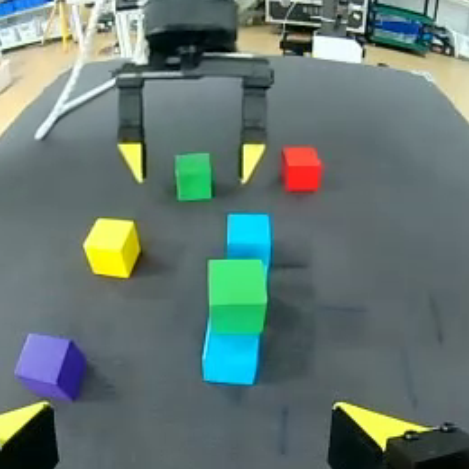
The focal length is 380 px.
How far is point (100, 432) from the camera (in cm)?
20.6
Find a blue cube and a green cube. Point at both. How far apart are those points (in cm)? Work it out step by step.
Blue cube: pixel (228, 352), depth ≈ 20.8 cm
Green cube: pixel (237, 280), depth ≈ 19.7 cm
Difference in the image plane ≈ 4.0 cm
Depth difference = 20.8 - 19.7 = 1.1 cm
Distance = √(difference in the image plane² + depth difference²) = √(4.0² + 1.1²) = 4.1 cm
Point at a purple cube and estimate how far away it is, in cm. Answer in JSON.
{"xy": [53, 365], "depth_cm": 20.2}
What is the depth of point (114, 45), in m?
3.082
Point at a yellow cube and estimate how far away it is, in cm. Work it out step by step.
Pixel: (112, 242)
Opposite edges: (83, 248), (139, 248)
Apparent span = 139 - 83 = 56 px
Actual span ≈ 4.2 cm
Distance = focal length × actual span / apparent span = 380 × 4.2 / 56 = 28.5 cm
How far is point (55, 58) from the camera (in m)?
3.084
